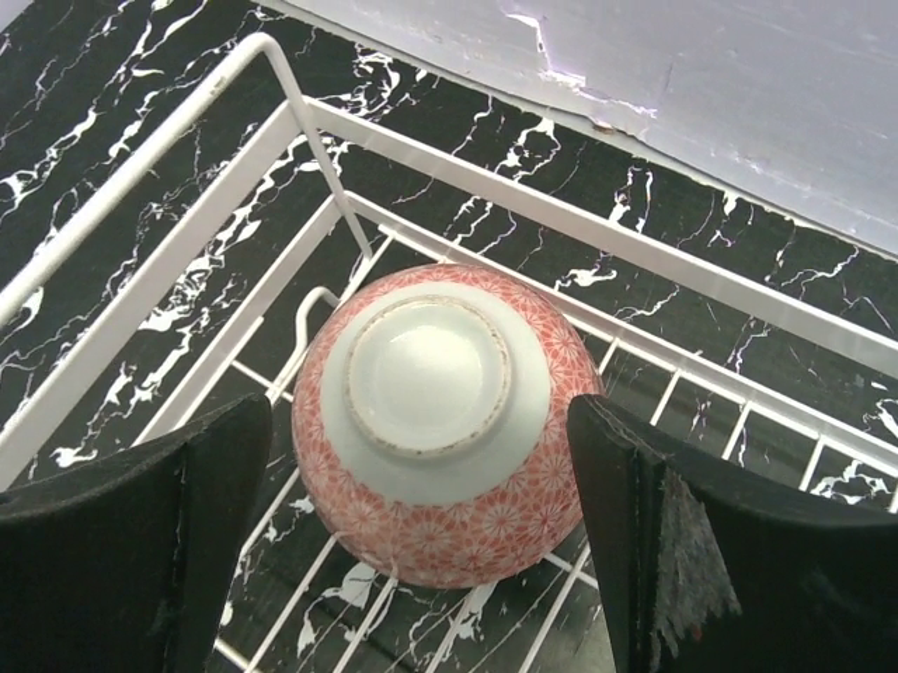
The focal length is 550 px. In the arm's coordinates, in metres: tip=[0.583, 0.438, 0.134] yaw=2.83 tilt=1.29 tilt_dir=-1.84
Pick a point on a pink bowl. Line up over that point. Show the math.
Pink bowl: pixel (438, 382)
Going straight down, the gripper lands at: (420, 404)
Error right in the picture ~ 0.005 m
Error up in the picture ~ 0.006 m
Picture right, in the arm's axes = (cos(yaw), sin(yaw)) = (cos(2.83), sin(2.83)) = (-0.952, 0.307)
Picture up, in the arm's axes = (-sin(yaw), cos(yaw)) = (-0.307, -0.952)
Move = error right * picture right + error up * picture up = 0.005 * (-0.952, 0.307) + 0.006 * (-0.307, -0.952) = (-0.007, -0.004) m
Goal = tip + move = (0.583, 0.438) + (-0.007, -0.004) = (0.576, 0.434) m
Length of the move = sqrt((-0.007)**2 + (-0.004)**2) = 0.008 m
Lined up already (within 0.02 m)? 0.008 < 0.02, so yes
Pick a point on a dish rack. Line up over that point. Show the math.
Dish rack: pixel (300, 115)
Going straight down, the gripper lands at: (420, 404)
Error right in the picture ~ -0.041 m
Error up in the picture ~ 0.102 m
Picture right, in the arm's axes = (cos(yaw), sin(yaw)) = (cos(2.83), sin(2.83)) = (-0.952, 0.307)
Picture up, in the arm's axes = (-sin(yaw), cos(yaw)) = (-0.307, -0.952)
Move = error right * picture right + error up * picture up = -0.041 * (-0.952, 0.307) + 0.102 * (-0.307, -0.952) = (0.008, -0.110) m
Goal = tip + move = (0.583, 0.438) + (0.008, -0.110) = (0.591, 0.328) m
Length of the move = sqrt(0.008**2 + (-0.110)**2) = 0.110 m
Lined up already (within 0.02 m)? 0.110 >= 0.02, so no
